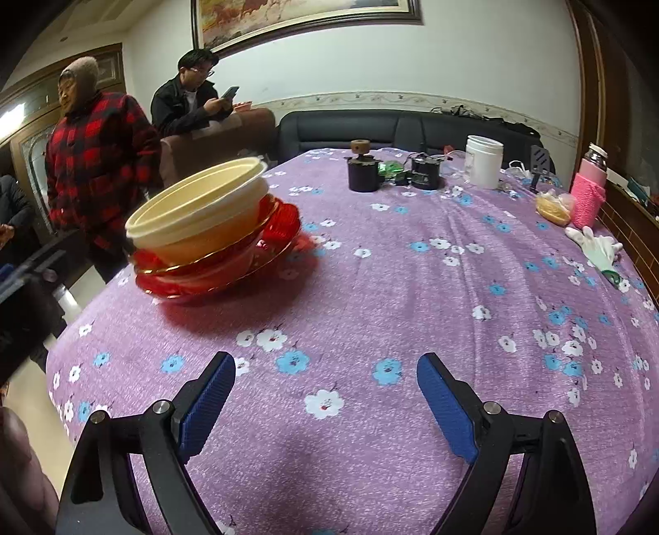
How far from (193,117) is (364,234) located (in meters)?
1.25

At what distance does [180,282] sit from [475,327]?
0.853 feet

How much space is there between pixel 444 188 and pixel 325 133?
4.177 feet

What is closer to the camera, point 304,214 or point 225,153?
point 304,214

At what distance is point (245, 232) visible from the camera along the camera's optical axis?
0.20 metres

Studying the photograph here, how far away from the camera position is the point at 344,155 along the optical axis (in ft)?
2.12

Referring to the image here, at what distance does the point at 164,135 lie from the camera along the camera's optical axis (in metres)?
0.95

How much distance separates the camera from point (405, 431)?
13.8 centimetres

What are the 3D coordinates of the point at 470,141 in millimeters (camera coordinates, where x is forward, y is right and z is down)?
(406, 306, -301)

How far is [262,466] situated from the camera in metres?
0.12

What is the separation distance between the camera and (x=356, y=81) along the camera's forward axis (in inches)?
51.72

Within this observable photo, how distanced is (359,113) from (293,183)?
1.24m

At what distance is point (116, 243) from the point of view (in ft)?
2.40

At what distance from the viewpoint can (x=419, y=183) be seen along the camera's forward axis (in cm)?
43.5

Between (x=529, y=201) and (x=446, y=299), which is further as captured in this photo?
(x=529, y=201)

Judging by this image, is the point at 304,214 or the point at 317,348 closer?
the point at 317,348

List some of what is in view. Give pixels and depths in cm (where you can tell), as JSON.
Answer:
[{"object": "dark cup", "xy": [363, 173], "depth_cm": 41.4}, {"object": "small black container", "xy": [426, 175], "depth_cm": 41.8}, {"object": "table", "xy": [371, 296], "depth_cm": 23.5}, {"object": "white jar", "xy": [483, 161], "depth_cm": 40.4}, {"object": "pink-sleeved bottle", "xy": [589, 194]}, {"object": "white glove", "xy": [597, 245]}]

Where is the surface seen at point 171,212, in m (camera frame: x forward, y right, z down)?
(0.152, -0.110, -0.052)
